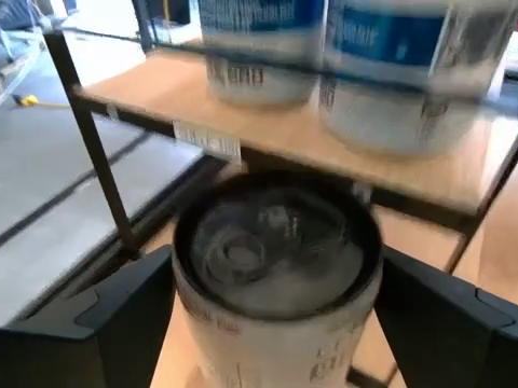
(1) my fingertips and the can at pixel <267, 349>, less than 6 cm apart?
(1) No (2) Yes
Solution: (2)
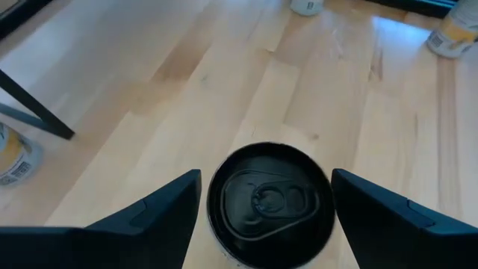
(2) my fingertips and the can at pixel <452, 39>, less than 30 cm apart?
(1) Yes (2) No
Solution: (2)
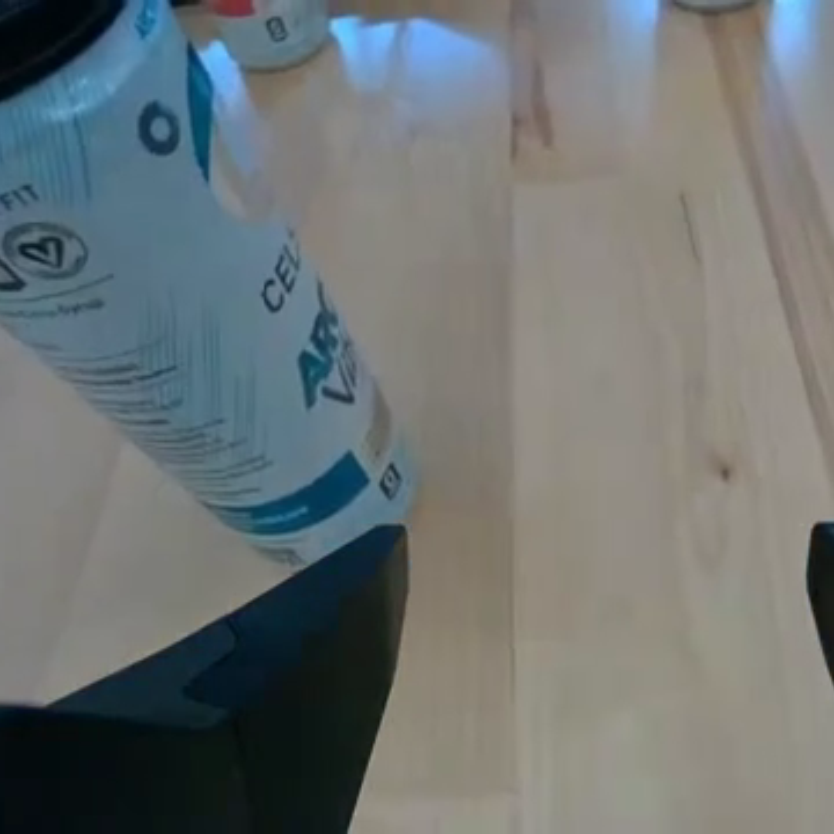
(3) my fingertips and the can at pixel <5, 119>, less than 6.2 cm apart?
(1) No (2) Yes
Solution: (1)
